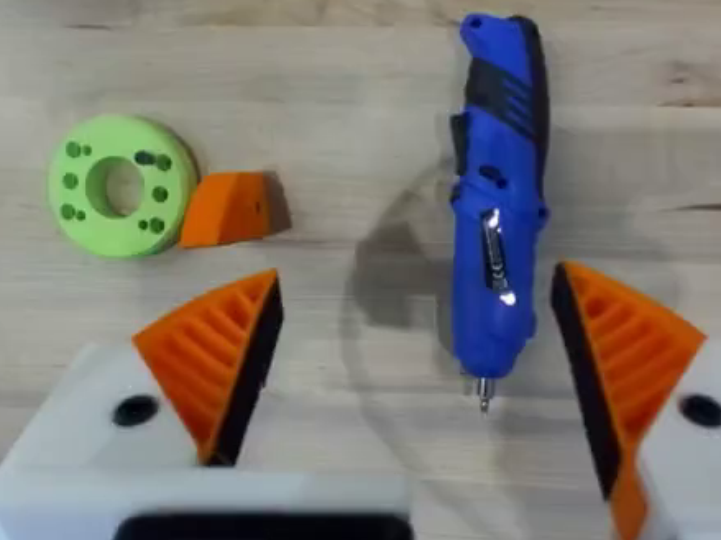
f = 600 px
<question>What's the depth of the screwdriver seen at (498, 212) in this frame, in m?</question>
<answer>Along the camera's viewing axis, the screwdriver seen at (498, 212) is 0.320 m out.</answer>
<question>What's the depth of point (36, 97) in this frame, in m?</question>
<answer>Along the camera's viewing axis, point (36, 97) is 0.397 m out.</answer>
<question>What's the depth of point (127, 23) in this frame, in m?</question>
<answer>Along the camera's viewing axis, point (127, 23) is 0.383 m out.</answer>
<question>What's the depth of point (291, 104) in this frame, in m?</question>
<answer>Along the camera's viewing axis, point (291, 104) is 0.372 m out.</answer>
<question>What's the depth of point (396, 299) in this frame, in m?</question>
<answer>Along the camera's viewing axis, point (396, 299) is 0.376 m out.</answer>
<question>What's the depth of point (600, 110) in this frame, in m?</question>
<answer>Along the camera's viewing axis, point (600, 110) is 0.345 m out.</answer>
